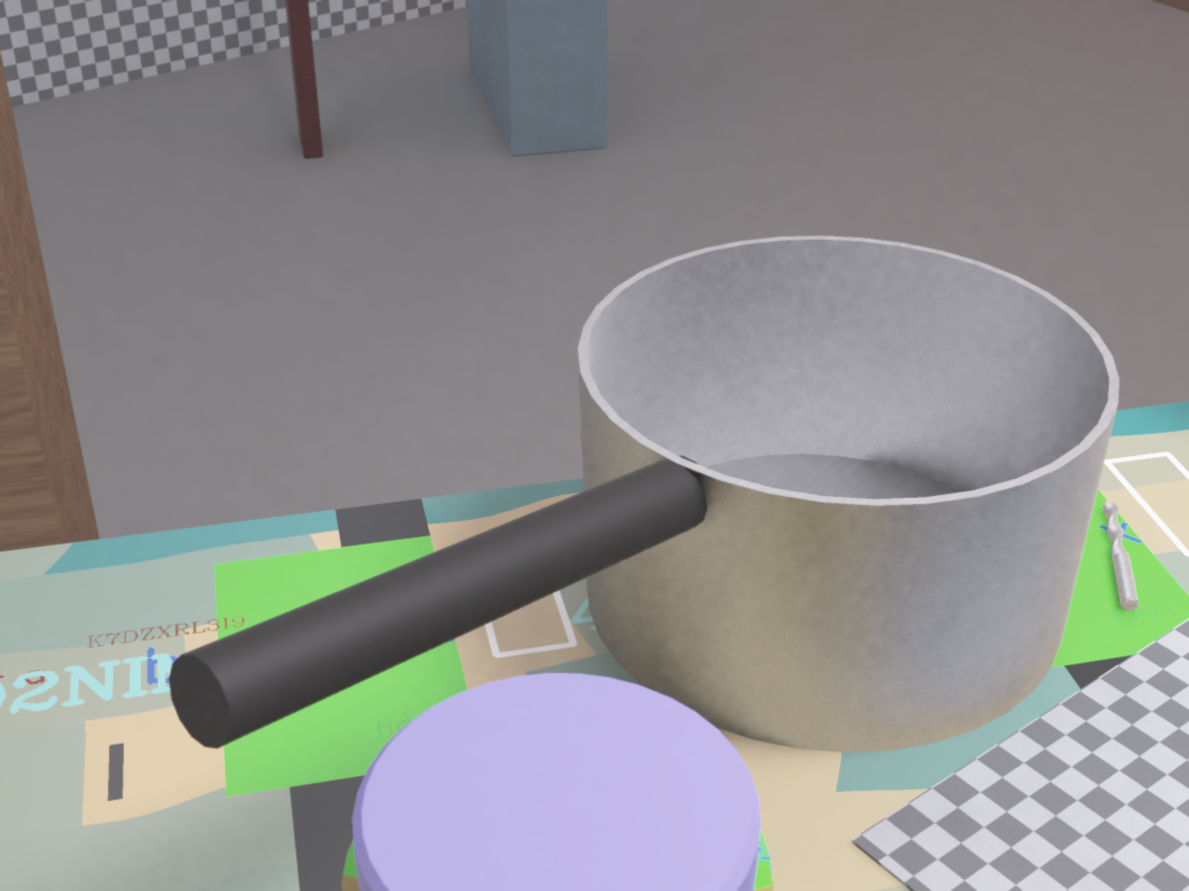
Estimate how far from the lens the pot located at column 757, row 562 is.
Approx. 0.475 m.

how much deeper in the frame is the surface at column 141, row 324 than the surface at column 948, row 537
Approx. 1.910 m.

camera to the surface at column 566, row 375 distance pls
Approx. 2.252 m.

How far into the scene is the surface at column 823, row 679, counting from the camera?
Approx. 0.493 m.

